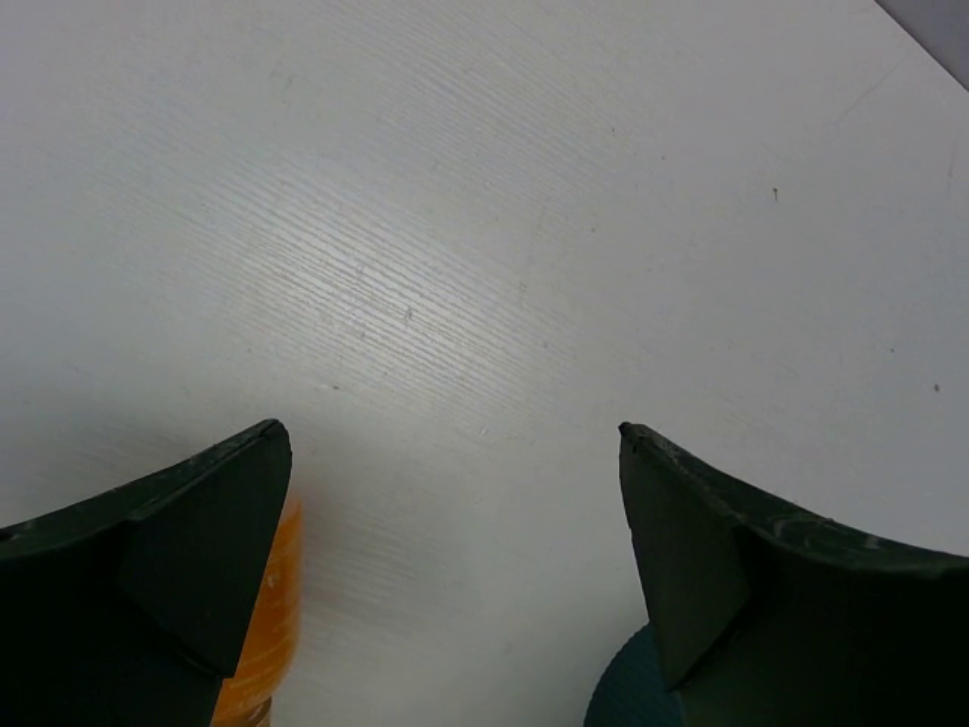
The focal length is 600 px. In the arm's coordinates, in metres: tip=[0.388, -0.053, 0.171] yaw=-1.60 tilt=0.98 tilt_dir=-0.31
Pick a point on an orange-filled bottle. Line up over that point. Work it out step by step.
Orange-filled bottle: pixel (244, 705)
Going straight down, the gripper lands at: (345, 413)
Gap right in the image ≈ -0.047 m
Gap up in the image ≈ -0.113 m
Image right, in the arm's axes = (cos(yaw), sin(yaw)) = (cos(-1.60), sin(-1.60)) = (-0.029, -1.000)
Image up, in the arm's axes = (-sin(yaw), cos(yaw)) = (1.000, -0.029)
Move = gap right × image right + gap up × image up = -0.047 × (-0.029, -1.000) + (-0.113) × (1.000, -0.029) = (-0.112, 0.050) m
Goal = tip + move = (0.388, -0.053) + (-0.112, 0.050) = (0.276, -0.003) m
Distance to move = √((-0.112)² + 0.050²) = 0.123 m
Lined up to begin with (within 0.02 m)? 0.123 ≥ 0.02, so no
